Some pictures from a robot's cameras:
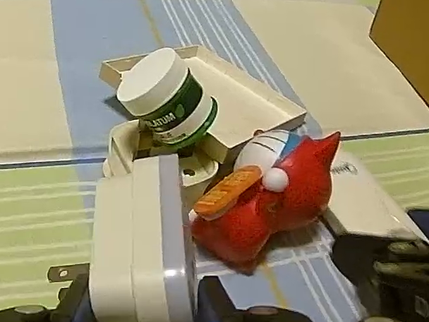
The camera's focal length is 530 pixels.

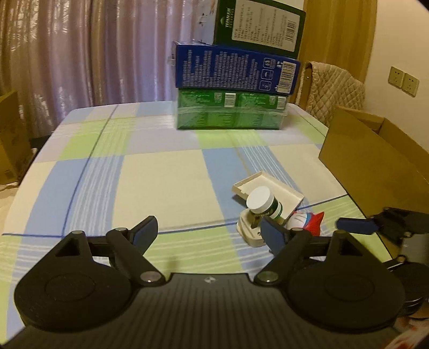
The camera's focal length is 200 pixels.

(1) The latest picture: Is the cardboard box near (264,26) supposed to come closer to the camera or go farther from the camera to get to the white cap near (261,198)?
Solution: closer
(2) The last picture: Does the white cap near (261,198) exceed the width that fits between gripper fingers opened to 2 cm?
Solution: yes
